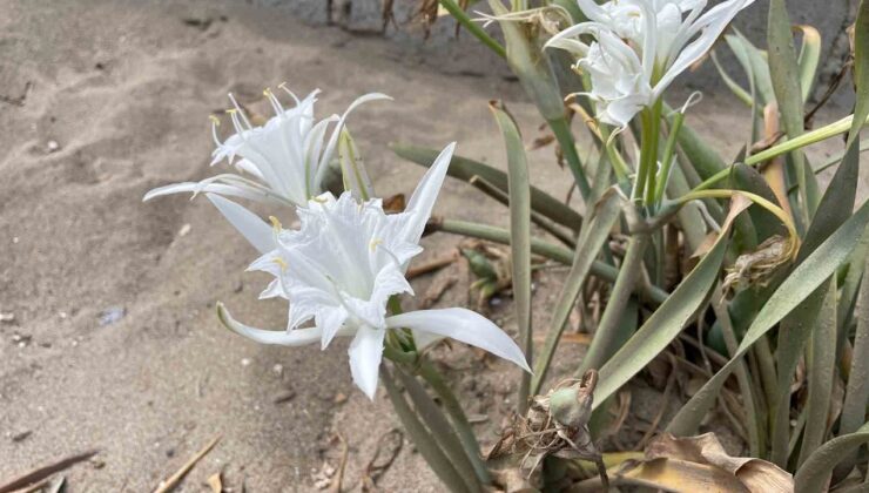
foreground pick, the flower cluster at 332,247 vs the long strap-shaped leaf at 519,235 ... the flower cluster
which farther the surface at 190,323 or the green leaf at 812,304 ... the surface at 190,323
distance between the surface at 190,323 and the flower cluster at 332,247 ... 15 inches
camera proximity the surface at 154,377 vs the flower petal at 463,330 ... the flower petal at 463,330
